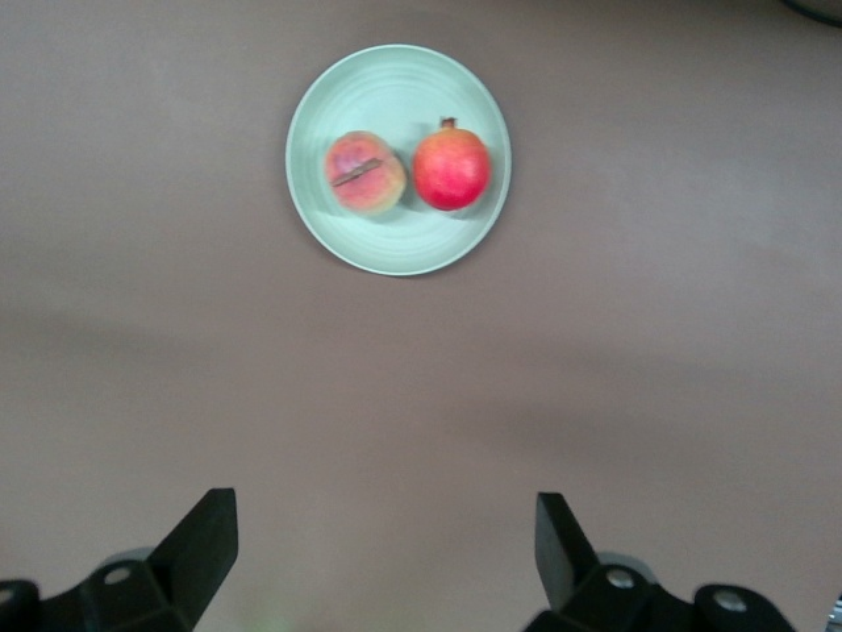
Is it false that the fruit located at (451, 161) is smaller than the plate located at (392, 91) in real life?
no
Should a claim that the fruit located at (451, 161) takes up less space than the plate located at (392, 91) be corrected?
no
